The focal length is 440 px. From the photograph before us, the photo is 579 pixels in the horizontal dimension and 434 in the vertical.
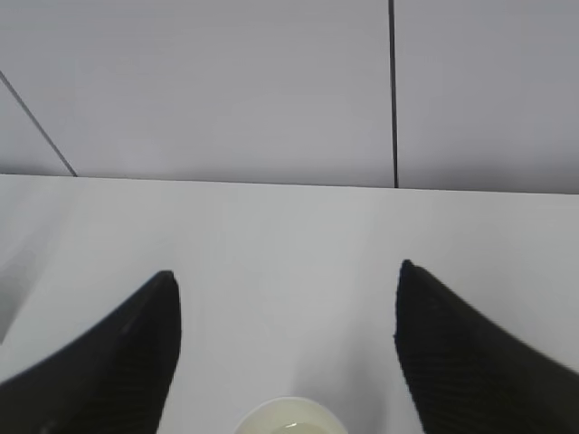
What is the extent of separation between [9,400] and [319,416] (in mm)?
223

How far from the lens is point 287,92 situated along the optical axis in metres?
0.416

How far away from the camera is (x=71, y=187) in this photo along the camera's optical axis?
22.12 inches

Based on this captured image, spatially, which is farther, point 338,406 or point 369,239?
point 369,239

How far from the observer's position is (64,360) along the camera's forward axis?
0.077 metres

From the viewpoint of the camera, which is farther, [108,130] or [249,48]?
[108,130]

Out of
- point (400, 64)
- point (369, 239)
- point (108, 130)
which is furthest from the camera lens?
point (108, 130)

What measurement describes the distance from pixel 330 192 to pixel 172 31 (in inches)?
8.54

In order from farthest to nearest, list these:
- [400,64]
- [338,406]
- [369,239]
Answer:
[369,239] > [400,64] > [338,406]

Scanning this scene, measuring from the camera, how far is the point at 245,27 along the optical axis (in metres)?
0.373

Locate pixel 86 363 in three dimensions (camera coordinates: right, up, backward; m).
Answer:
(-0.035, -0.028, -0.076)

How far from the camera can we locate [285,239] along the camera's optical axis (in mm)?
441

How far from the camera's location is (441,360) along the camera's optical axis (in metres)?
0.095

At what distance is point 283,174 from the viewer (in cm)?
50.2

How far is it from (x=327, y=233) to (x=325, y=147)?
90mm

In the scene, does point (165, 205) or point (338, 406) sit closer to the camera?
point (338, 406)

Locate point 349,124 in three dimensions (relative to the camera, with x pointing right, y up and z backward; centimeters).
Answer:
(5.6, 7.4, -42.9)

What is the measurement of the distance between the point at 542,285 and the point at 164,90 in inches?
15.05

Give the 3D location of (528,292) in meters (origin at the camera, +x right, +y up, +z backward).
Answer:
(0.189, -0.073, -0.357)

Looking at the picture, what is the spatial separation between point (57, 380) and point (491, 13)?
35.3 cm

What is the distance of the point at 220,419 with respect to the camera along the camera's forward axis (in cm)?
34.0

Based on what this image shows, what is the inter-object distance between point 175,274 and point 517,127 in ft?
1.134

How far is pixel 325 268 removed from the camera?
41.0cm
